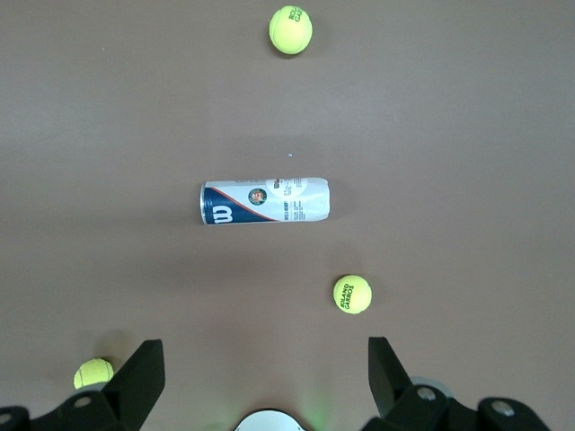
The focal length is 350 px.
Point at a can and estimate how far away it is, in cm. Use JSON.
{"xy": [280, 199], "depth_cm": 56.4}
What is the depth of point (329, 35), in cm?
58.3
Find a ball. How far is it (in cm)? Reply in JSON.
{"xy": [290, 24], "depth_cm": 52.3}
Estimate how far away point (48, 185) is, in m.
0.627
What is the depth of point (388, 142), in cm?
61.7
